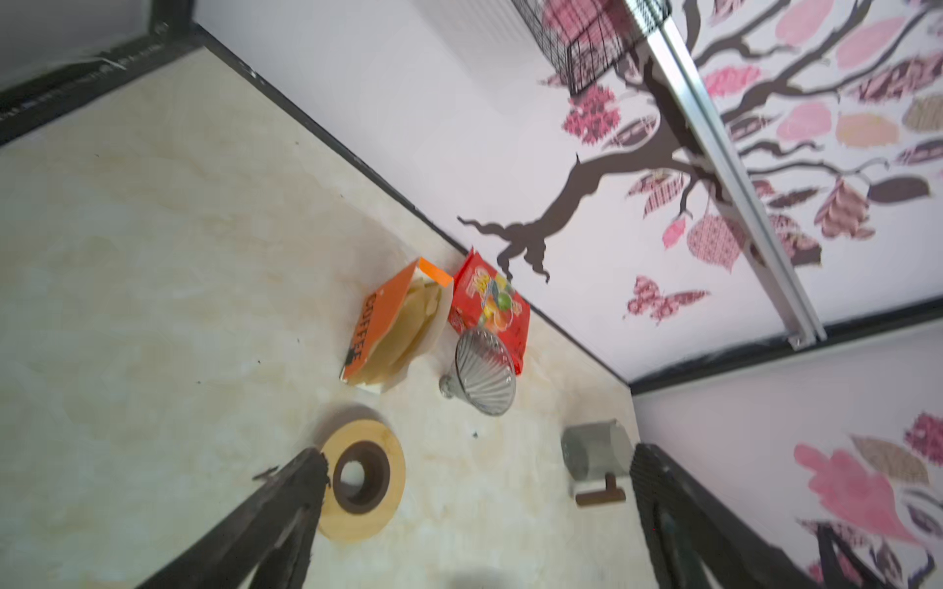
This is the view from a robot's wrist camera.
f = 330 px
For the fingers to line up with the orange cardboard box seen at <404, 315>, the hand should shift 7.8 centimeters left.
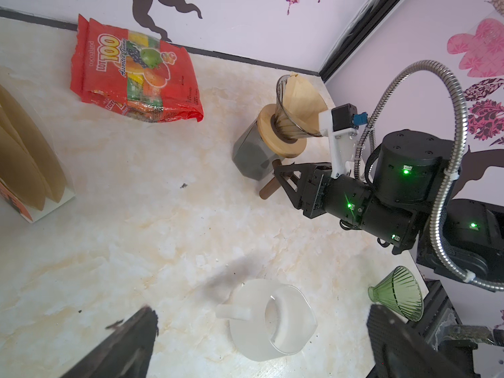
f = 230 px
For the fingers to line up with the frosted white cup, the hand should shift 2.4 centimeters right.
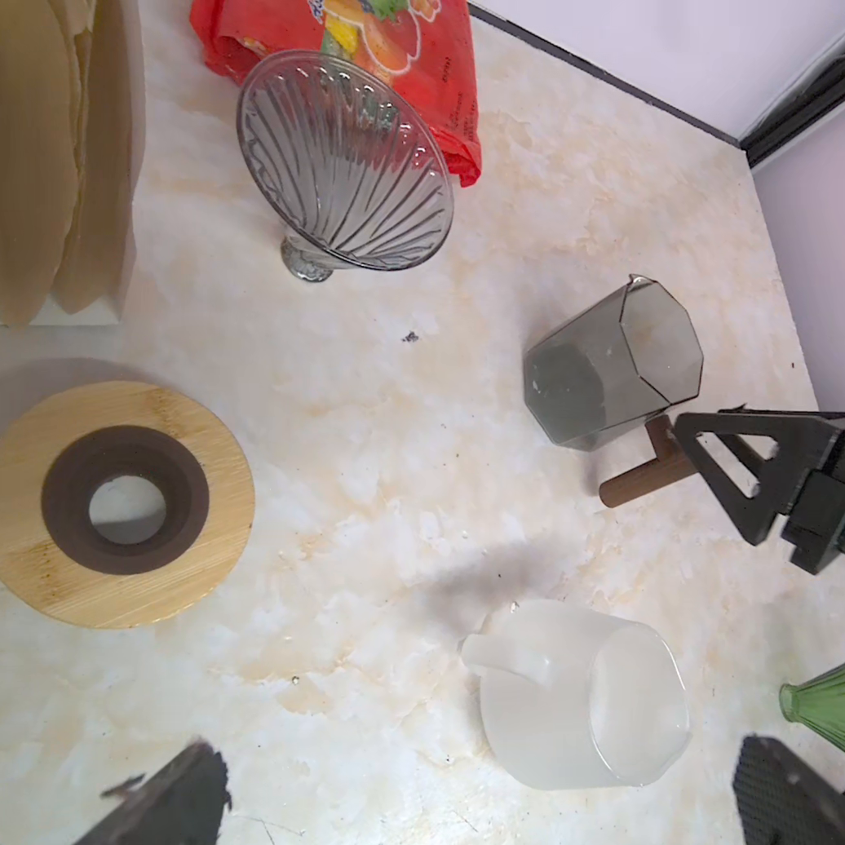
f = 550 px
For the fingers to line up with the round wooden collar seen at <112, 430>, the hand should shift 15.5 centimeters left.
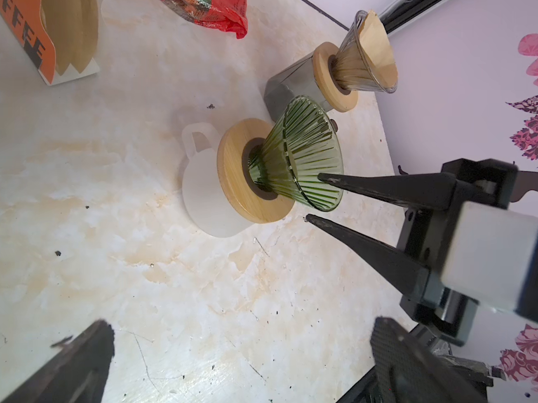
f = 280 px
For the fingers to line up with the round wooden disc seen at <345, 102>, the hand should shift 15.6 centimeters right.
